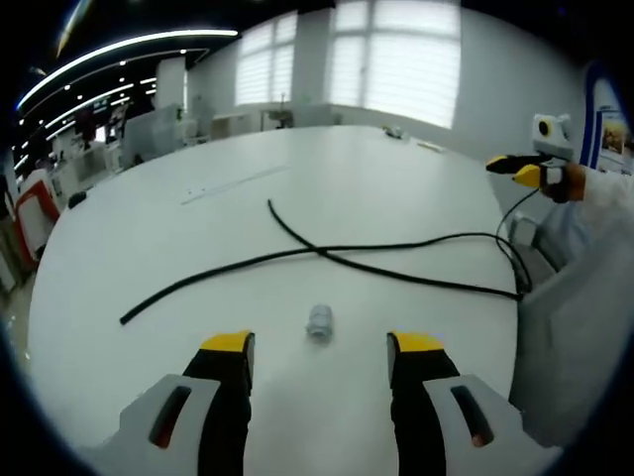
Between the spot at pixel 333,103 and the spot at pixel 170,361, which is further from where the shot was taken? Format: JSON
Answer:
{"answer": "spot at pixel 333,103"}
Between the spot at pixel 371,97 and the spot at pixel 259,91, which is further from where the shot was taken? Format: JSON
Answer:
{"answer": "spot at pixel 259,91"}
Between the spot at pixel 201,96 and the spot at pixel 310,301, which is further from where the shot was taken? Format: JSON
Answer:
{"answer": "spot at pixel 201,96"}
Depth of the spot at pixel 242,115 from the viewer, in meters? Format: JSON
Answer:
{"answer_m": 2.64}
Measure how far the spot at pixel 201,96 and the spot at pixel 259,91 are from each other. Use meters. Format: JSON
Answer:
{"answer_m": 2.50}
